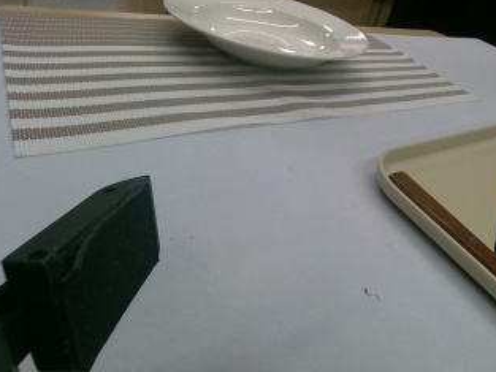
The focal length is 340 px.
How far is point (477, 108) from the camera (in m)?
0.386
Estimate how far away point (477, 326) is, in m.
0.158
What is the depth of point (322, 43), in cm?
39.5
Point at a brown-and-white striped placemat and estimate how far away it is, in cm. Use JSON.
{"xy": [118, 81], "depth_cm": 25.9}
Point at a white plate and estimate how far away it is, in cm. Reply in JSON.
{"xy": [271, 30], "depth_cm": 40.9}
